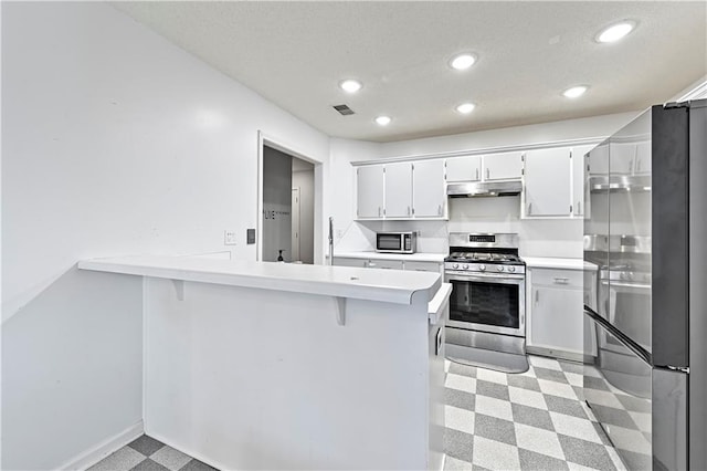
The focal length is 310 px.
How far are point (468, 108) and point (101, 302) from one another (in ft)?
11.1

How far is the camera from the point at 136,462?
1640 mm

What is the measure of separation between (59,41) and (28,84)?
11.1 inches

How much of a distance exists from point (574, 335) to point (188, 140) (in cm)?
364

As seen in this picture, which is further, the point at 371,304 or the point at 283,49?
the point at 283,49

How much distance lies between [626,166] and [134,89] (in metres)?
2.72

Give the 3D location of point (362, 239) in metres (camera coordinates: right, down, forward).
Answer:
(0.13, 0.05, 4.40)

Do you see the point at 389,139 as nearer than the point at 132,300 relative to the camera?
No

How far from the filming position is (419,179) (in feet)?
12.7

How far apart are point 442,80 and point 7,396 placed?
323 cm

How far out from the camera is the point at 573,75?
2.46 m

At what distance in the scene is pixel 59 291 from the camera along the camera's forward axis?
1.52 meters

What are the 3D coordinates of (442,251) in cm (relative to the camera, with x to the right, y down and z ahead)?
(116, 21, 403)

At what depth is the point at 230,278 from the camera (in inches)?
48.2

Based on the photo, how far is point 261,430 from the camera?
1494mm

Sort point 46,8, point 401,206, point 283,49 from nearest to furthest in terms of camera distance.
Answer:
point 46,8, point 283,49, point 401,206

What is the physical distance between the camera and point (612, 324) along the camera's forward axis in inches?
68.4

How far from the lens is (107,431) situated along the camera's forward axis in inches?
68.2

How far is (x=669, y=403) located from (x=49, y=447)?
2861 millimetres

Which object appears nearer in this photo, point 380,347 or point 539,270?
point 380,347

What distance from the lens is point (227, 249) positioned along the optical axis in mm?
2498

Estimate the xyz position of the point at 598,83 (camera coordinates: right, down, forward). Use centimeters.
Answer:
(203, -126, 258)

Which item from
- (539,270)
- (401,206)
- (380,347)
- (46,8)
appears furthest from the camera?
(401,206)
